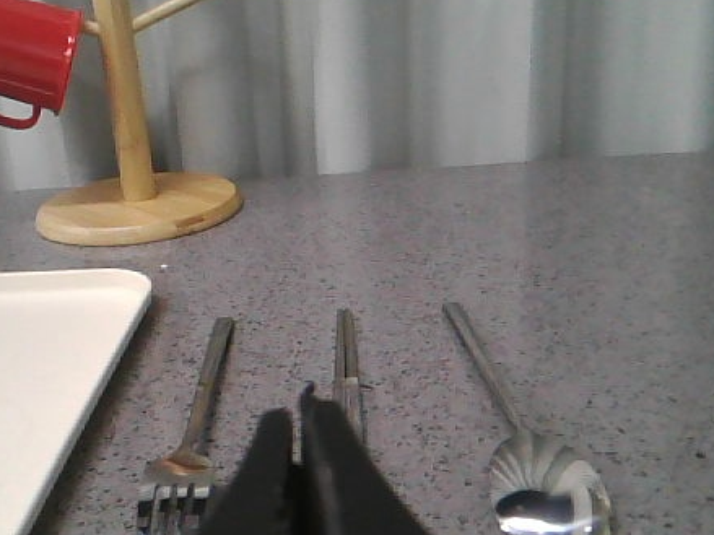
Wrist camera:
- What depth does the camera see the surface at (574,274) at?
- Estimated at 452mm.
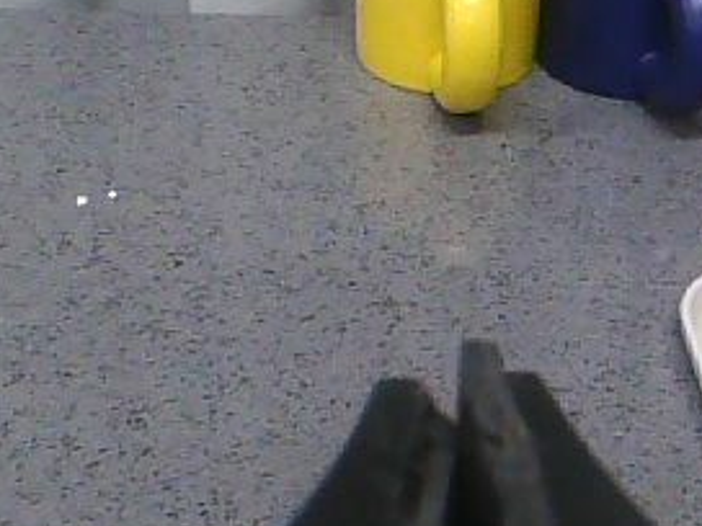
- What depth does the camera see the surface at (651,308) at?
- Estimated at 444mm.
